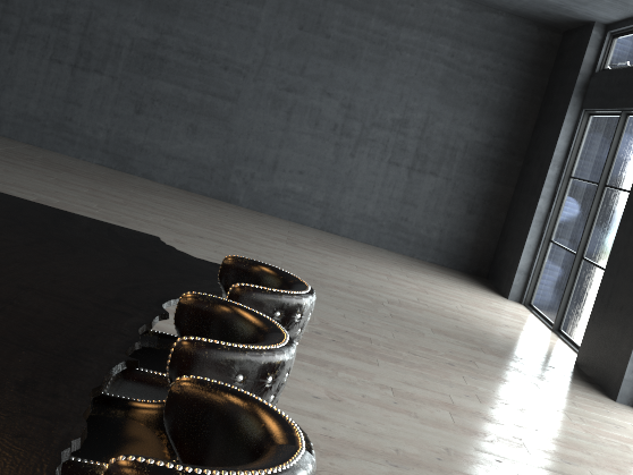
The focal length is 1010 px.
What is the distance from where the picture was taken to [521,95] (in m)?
14.5

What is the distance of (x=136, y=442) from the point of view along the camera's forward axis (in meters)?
2.37

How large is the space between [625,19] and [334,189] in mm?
4828

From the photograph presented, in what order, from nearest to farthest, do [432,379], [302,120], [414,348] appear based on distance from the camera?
[432,379] < [414,348] < [302,120]

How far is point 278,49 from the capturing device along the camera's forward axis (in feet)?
47.2

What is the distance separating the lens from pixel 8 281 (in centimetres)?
279

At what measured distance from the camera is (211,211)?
13154 millimetres

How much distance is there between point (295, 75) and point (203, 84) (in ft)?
4.31

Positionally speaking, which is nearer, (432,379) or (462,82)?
(432,379)

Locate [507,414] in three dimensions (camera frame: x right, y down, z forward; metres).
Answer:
(1.32, 1.22, 6.94)

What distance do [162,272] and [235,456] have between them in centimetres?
187

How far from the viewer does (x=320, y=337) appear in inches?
301

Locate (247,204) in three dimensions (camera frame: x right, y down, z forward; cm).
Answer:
(-98, -48, 1466)

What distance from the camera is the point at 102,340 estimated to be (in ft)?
8.16

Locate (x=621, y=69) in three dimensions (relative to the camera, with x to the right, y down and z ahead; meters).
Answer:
(3.60, -1.99, 11.61)

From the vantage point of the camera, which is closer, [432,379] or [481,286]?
[432,379]

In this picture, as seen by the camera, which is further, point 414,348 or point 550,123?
point 550,123

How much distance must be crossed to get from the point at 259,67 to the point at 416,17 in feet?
7.81

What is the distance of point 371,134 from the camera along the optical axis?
14.5 metres

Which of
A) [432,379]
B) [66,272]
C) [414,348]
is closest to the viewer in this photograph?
[66,272]

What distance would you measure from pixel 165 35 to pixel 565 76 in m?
5.65

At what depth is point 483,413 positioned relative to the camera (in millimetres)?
6778

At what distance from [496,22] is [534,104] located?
4.37 feet
